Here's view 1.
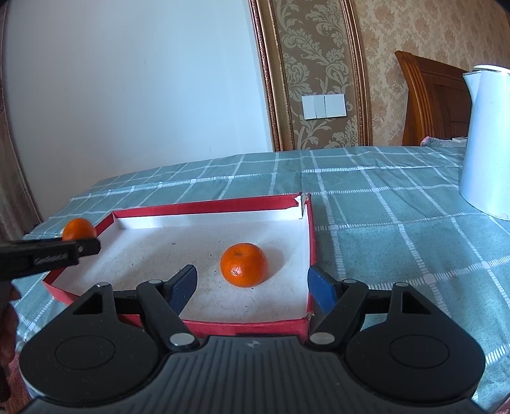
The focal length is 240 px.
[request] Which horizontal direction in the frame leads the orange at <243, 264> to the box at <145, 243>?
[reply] Left.
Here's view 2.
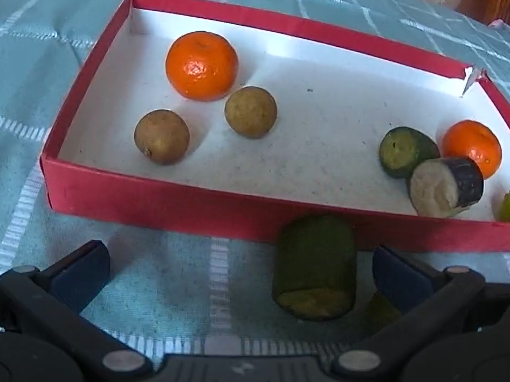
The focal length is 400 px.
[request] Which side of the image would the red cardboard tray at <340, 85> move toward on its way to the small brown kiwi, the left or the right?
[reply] Left.
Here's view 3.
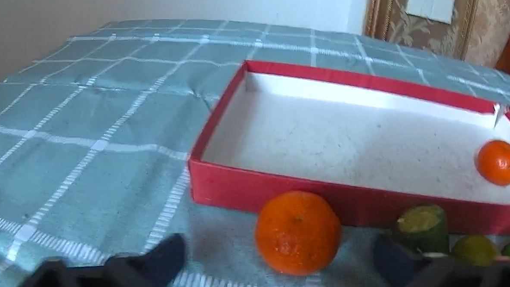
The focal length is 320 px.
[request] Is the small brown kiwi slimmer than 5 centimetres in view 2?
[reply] Yes.
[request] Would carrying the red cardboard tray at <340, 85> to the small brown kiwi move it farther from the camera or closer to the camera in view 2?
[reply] Closer.
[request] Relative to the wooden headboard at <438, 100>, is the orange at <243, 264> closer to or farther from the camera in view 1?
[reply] Closer.
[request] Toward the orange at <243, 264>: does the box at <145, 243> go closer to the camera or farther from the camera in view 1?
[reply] Closer.
